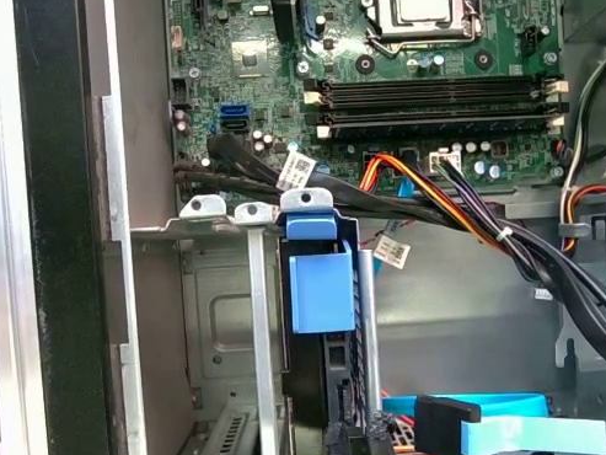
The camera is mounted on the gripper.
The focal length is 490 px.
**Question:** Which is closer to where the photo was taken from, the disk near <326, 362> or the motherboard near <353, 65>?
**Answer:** The disk is in front.

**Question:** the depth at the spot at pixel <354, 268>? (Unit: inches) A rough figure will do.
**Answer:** Around 7 in.

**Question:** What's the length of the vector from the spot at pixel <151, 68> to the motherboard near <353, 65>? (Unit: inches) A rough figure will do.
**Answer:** Around 5 in, point to point.

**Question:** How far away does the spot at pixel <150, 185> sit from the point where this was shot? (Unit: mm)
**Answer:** Its depth is about 246 mm.

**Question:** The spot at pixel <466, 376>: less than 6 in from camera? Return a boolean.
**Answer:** false

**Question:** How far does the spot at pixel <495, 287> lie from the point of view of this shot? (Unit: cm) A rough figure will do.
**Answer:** It's roughly 32 cm from the lens.

